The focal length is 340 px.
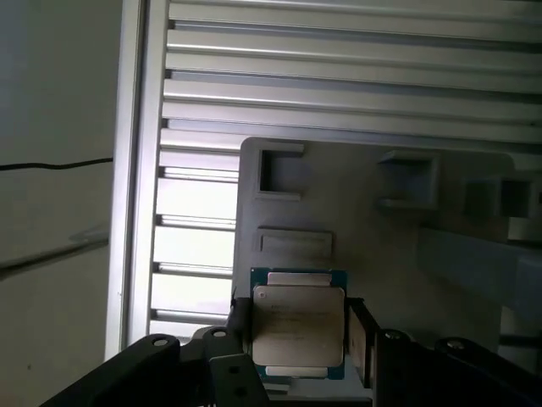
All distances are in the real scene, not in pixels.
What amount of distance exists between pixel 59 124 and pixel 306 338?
125.2cm

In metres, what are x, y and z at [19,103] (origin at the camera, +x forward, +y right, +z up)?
(1.115, -0.849, 0.352)

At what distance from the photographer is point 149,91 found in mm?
270

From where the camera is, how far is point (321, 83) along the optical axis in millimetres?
269

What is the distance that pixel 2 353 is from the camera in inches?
44.74

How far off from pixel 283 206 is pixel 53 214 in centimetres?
113.0

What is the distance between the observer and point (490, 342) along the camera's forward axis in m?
0.267

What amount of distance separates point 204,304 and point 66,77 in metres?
1.160

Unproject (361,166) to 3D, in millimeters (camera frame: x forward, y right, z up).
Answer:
(263, 70, 32)

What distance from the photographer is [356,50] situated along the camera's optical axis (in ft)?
0.875

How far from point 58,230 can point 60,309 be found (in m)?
0.269

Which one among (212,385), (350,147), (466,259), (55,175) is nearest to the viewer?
(212,385)

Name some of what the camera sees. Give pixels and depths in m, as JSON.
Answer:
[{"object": "cpu", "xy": [298, 322], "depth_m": 0.154}]

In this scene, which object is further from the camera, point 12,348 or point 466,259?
point 12,348

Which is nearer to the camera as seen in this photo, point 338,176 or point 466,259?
point 466,259

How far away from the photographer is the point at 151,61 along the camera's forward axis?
10.63 inches

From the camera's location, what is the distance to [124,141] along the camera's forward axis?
272 mm

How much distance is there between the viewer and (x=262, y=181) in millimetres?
241
